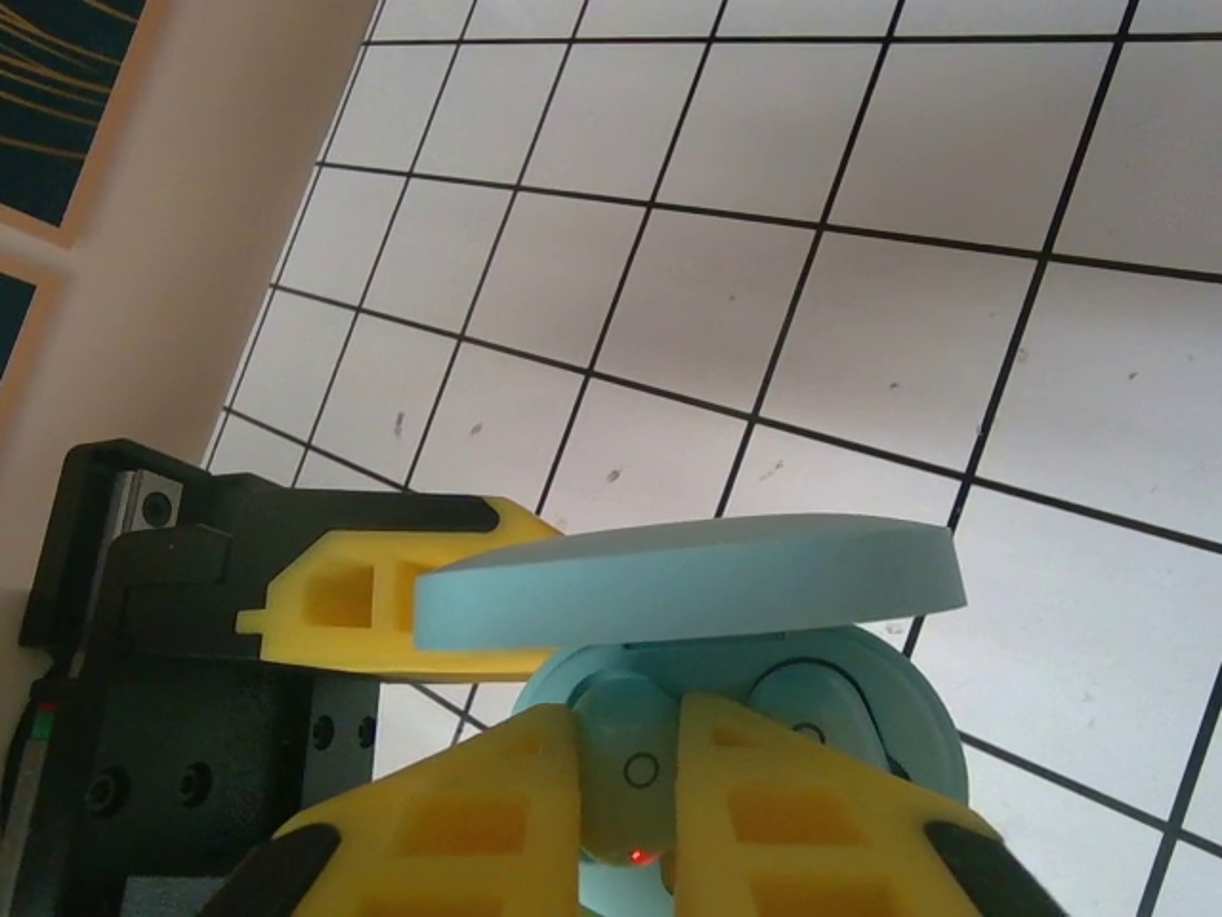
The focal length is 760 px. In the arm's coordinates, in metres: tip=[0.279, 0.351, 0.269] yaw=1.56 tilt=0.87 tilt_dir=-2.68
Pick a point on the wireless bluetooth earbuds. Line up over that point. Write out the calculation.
Wireless bluetooth earbuds: pixel (640, 784)
Going straight down, the gripper lands at: (627, 744)
Offset right in the picture ≈ 0.006 m
Offset up in the picture ≈ -0.004 m
Picture right, in the arm's axes = (cos(yaw), sin(yaw)) = (cos(1.56), sin(1.56)) = (0.011, 1.000)
Picture up, in the arm's axes = (-sin(yaw), cos(yaw)) = (-1.000, 0.011)
Move = offset right × picture right + offset up × picture up = 0.006 × (0.011, 1.000) + (-0.004) × (-1.000, 0.011) = (0.004, 0.006) m
Target = tip + move = (0.279, 0.351) + (0.004, 0.006) = (0.283, 0.357) m
Length of the move = √(0.004² + 0.006²) = 0.007 m
Lined up before moving (within 0.02 m)? 0.007 < 0.02, so yes
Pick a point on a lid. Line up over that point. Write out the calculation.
Lid: pixel (688, 575)
Going straight down, the gripper lands at: (627, 744)
Offset right in the picture ≈ 0.021 m
Offset up in the picture ≈ 0.016 m
Picture right, in the arm's axes = (cos(yaw), sin(yaw)) = (cos(1.56), sin(1.56)) = (0.011, 1.000)
Picture up, in the arm's axes = (-sin(yaw), cos(yaw)) = (-1.000, 0.011)
Move = offset right × picture right + offset up × picture up = 0.021 × (0.011, 1.000) + 0.016 × (-1.000, 0.011) = (-0.016, 0.021) m
Target = tip + move = (0.279, 0.351) + (-0.016, 0.021) = (0.263, 0.372) m
Length of the move = √((-0.016)² + 0.021²) = 0.026 m
Lined up before moving (within 0.02 m)? 0.026 ≥ 0.02, so no
